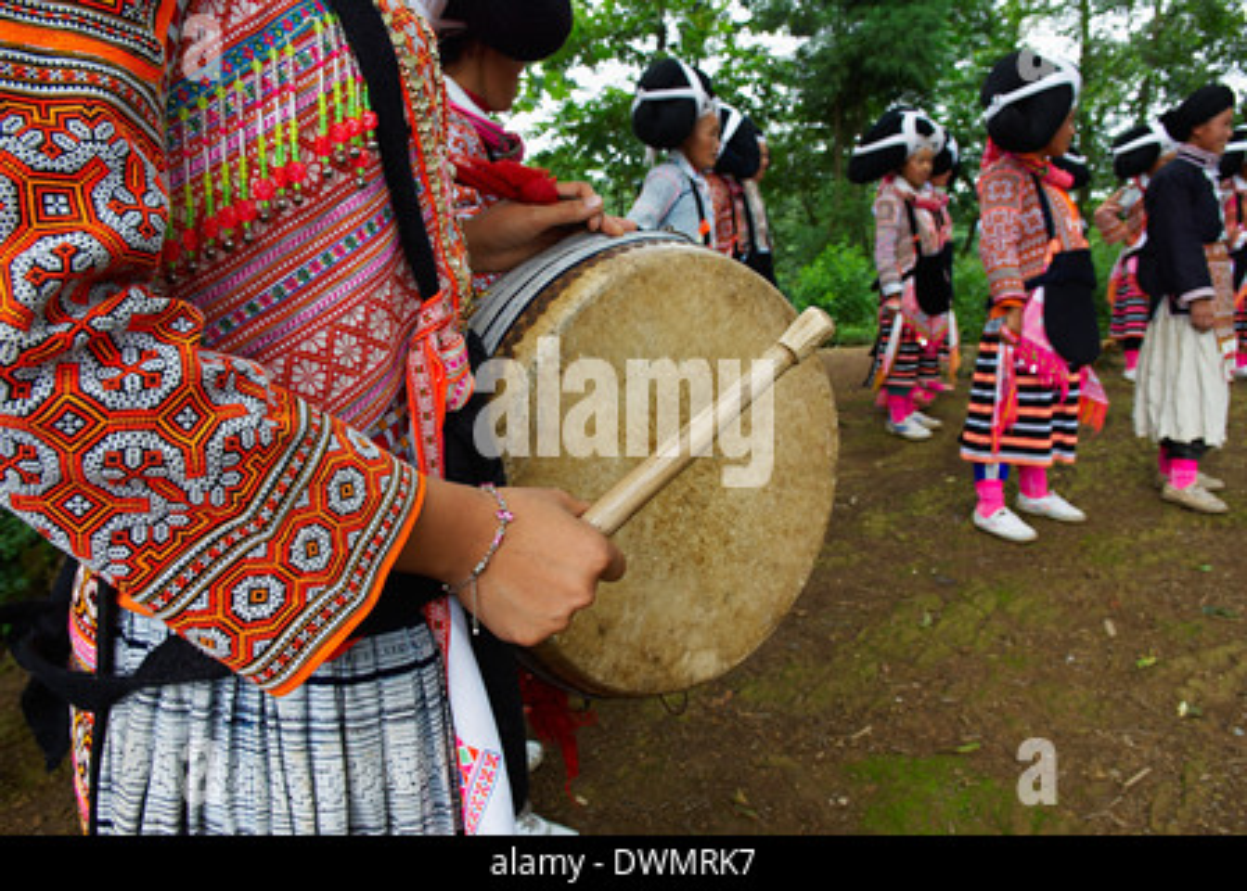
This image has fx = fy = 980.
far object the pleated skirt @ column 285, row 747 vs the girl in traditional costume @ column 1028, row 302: The girl in traditional costume.
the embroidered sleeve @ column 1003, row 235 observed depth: 9 feet.
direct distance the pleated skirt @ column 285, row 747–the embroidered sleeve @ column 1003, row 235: 8 feet.
